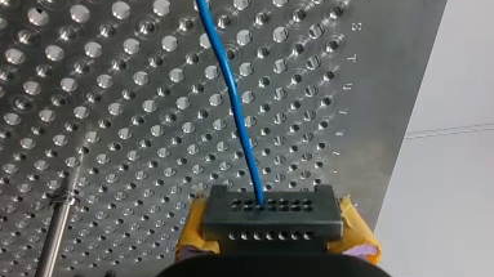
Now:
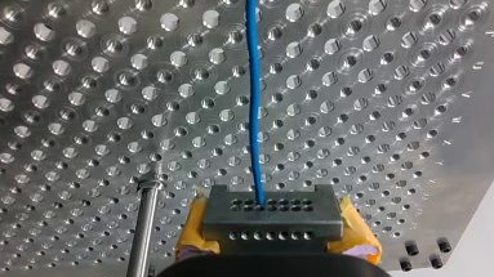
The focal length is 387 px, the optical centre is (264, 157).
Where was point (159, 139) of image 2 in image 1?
[64, 157]
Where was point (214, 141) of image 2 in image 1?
[119, 157]
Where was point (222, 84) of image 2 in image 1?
[116, 106]
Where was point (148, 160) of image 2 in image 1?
[57, 177]
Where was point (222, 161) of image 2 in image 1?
[130, 176]
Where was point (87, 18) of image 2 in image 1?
out of view
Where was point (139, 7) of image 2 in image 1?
[24, 40]
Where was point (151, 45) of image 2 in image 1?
[41, 73]
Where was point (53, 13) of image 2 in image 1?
out of view
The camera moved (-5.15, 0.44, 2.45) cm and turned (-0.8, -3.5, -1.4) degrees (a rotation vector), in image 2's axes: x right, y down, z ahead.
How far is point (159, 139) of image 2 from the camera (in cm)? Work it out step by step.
In image 1: (64, 157)
Lens distortion: small
Corrected for the turn = (64, 157) rotated by (0.8, 3.5, 1.4) degrees = (93, 147)
Shift in x = 93 - 159 = -66 px
Pixels from centre = 93 - 264 = -171 px
Depth = (focal length * move right - pixels from centre * move ahead) / shift = (387 * (-5.15) - (-171) * 2.45) / (-66) = (-1993.05 - (-418.95)) / (-66) = -1574.1 / (-66) = 23.8 cm
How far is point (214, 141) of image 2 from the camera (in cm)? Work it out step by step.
In image 1: (119, 157)
Lens distortion: small
Corrected for the turn = (119, 157) rotated by (0.8, 3.5, 1.4) degrees = (145, 148)
Shift in x = 145 - 214 = -69 px
Pixels from centre = 145 - 264 = -119 px
Depth = (focal length * move right - pixels from centre * move ahead) / shift = (387 * (-5.15) - (-119) * 2.45) / (-69) = (-1993.05 - (-291.55)) / (-69) = -1701.5 / (-69) = 24.7 cm
